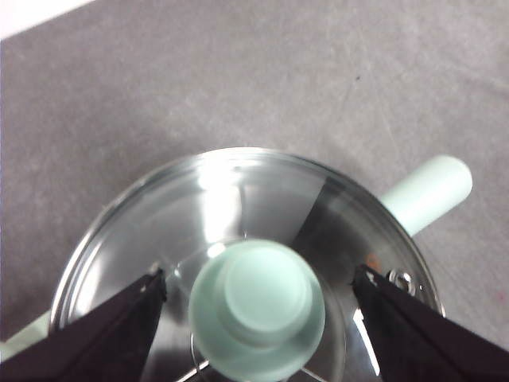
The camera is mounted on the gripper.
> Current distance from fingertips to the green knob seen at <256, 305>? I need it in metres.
0.014
